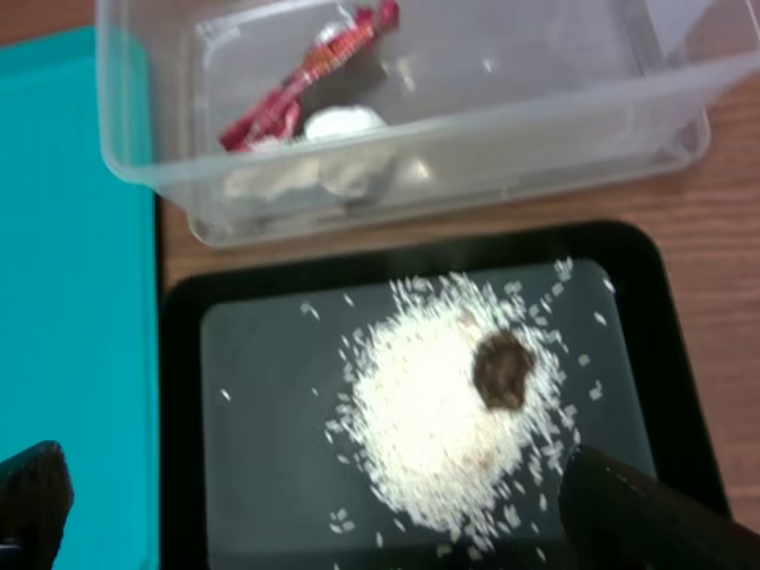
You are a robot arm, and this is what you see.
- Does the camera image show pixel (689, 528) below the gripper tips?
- Yes.
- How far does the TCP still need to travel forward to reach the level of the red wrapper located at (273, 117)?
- Roughly 10.5 inches.
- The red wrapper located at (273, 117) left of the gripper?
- Yes.
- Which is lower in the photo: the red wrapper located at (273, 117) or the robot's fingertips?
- The robot's fingertips.
